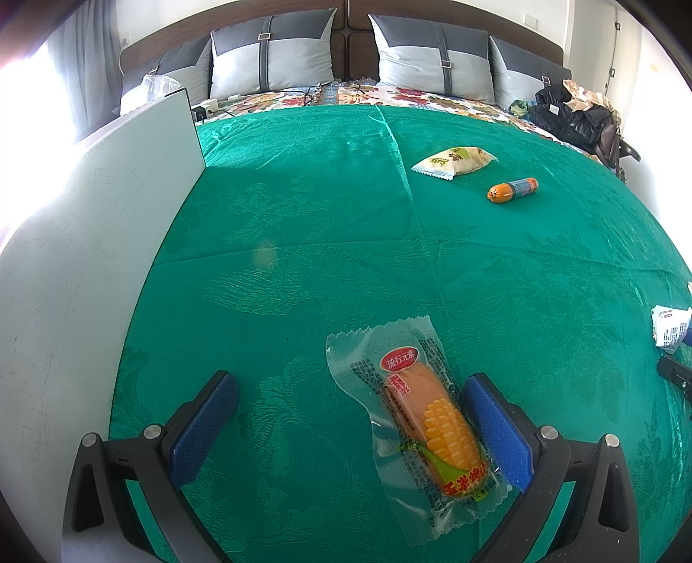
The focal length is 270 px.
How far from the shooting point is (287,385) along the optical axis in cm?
11.1

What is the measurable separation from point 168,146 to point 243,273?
0.480ft

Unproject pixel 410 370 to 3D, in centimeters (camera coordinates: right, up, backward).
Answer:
(2.4, -2.9, -10.3)

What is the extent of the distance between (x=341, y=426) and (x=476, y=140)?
0.385 metres

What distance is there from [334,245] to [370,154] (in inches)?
5.60

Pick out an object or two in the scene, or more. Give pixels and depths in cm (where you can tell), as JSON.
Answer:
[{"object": "pale yellow snack bag", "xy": [454, 161], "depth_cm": 21.1}, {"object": "green cloth", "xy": [346, 242], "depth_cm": 16.2}, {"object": "orange sausage stick", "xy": [512, 189], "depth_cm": 19.3}, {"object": "corn sausage", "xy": [426, 422], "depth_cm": 8.7}, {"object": "white board", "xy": [87, 242]}]

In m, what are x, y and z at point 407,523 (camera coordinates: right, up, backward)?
(0.023, -0.088, -0.075)

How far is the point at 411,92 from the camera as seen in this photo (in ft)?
2.642

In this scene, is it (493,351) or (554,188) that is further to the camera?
(554,188)

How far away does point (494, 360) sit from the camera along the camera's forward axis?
11.6cm

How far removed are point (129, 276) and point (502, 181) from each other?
13.11 inches

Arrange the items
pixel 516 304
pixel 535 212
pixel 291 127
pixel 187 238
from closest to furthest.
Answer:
pixel 516 304 → pixel 187 238 → pixel 535 212 → pixel 291 127

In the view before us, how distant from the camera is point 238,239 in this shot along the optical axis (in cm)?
16.5

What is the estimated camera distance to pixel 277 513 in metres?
0.078

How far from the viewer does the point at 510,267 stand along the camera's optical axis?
0.501ft

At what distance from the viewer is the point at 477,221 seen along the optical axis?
0.591 feet

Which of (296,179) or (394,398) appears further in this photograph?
(296,179)

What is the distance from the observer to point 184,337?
0.122 m
